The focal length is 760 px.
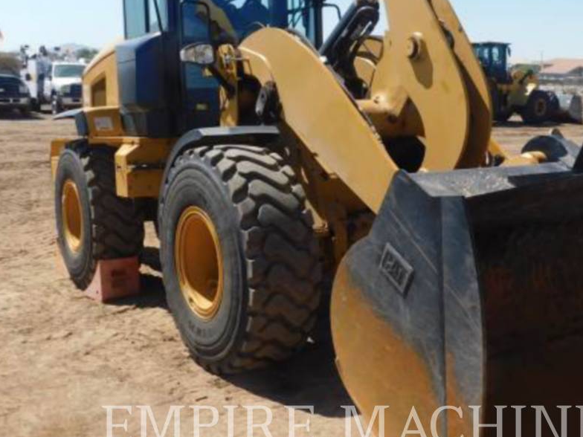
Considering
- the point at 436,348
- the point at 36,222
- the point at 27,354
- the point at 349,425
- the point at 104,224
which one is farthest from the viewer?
the point at 36,222

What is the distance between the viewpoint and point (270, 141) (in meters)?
4.21

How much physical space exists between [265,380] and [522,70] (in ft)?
78.1

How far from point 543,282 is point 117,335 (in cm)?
279

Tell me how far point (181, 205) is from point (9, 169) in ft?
32.8

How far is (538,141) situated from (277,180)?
4.34ft

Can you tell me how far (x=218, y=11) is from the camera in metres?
5.02

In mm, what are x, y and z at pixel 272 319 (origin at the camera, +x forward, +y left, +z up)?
(3616, 85, -478)

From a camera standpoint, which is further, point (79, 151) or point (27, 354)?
point (79, 151)

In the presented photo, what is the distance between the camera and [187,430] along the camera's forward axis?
358cm

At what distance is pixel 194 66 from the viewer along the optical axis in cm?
507

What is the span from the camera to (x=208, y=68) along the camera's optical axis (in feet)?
15.1

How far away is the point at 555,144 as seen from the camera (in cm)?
365

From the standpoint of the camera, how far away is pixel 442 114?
3.53 meters

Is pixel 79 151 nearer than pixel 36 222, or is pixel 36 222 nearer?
pixel 79 151

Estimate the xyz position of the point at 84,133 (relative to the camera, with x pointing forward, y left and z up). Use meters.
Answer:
(5.92, 1.54, 0.64)

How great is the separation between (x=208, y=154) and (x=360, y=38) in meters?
1.26

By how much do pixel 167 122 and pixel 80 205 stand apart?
111 cm

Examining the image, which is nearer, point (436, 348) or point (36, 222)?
point (436, 348)

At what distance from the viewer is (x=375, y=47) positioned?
4756 mm

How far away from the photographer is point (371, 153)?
334cm

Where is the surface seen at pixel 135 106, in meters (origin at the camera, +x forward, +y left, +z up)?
(5.13, 1.01, 0.73)

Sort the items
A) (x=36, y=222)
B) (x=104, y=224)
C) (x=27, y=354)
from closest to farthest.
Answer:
(x=27, y=354) < (x=104, y=224) < (x=36, y=222)
